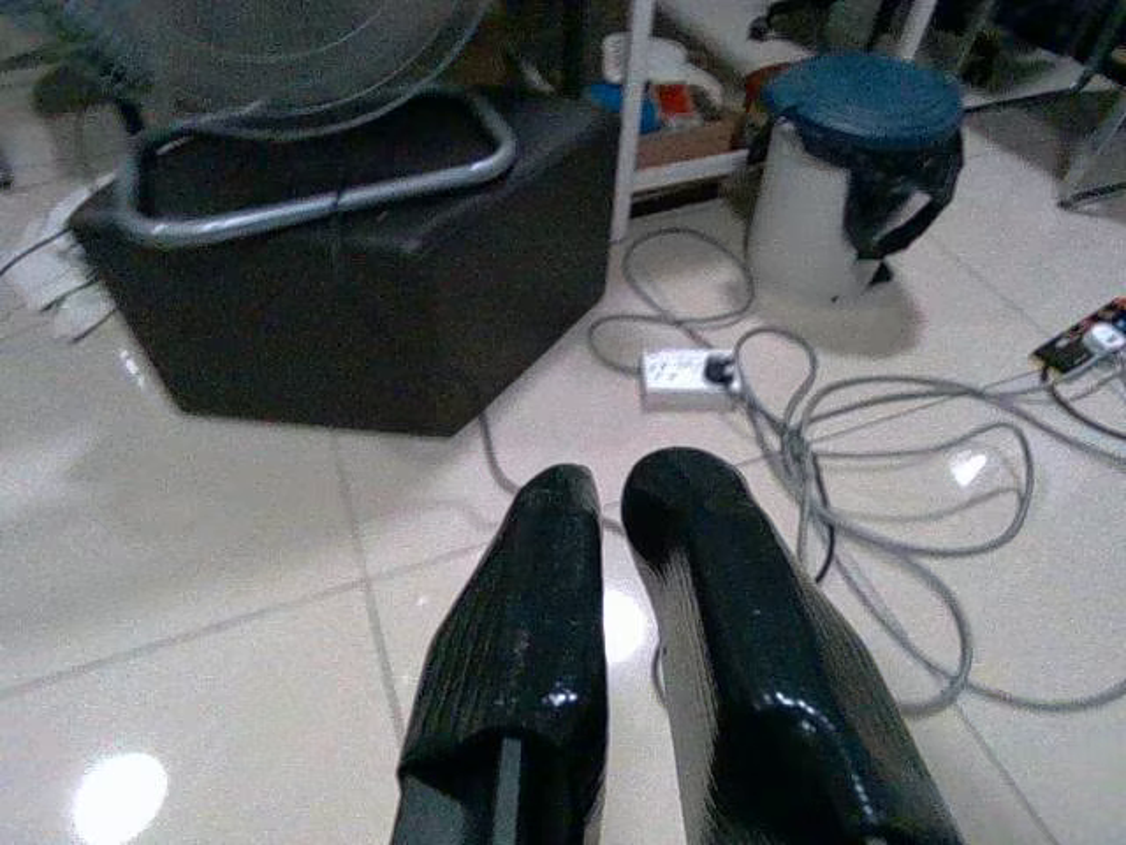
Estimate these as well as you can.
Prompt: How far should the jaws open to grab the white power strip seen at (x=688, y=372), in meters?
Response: 0.091 m

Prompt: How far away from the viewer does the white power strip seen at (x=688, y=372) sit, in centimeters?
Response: 101.5 cm

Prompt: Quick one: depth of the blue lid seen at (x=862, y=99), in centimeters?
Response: 96.6 cm

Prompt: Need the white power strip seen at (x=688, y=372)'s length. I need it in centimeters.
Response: 13.8 cm

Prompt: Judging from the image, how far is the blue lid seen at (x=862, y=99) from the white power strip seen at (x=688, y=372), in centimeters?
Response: 43.0 cm

